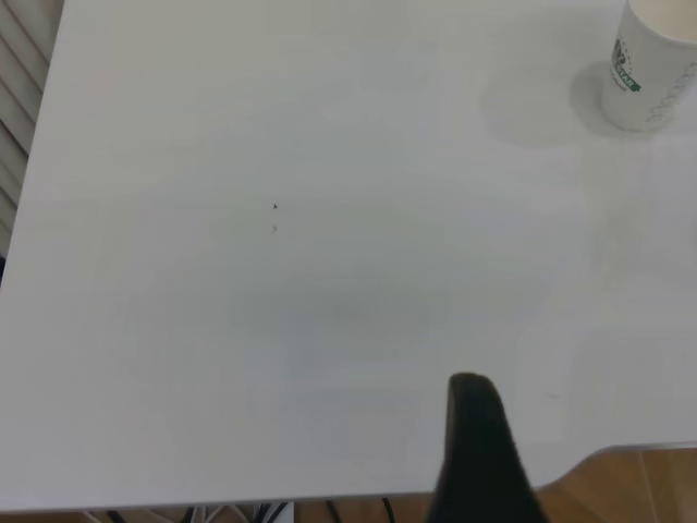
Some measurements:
1. I'm checking: the cup at (651, 67) further than 30 centimetres from the camera?
yep
2. farther from camera: the surface at (603, 174) or the surface at (156, 17)?
the surface at (156, 17)
3. Which is farther away in this picture, the surface at (586, 416) or the wooden floor at (643, 484)?
the wooden floor at (643, 484)
4. Could you estimate how far the surface at (530, 211) is from the camera?
54.4 centimetres
5. I want to know how far the cup at (651, 67) is from the wooden floor at (643, 484).
96.1 centimetres
6. does the surface at (38, 400) sit further than 30 centimetres away from the lens
yep
7. Where along the depth axis is the surface at (63, 408), counting from the camera?
48.2 centimetres
8. How far off is the surface at (64, 258) from the surface at (586, 416)?
41.3 centimetres
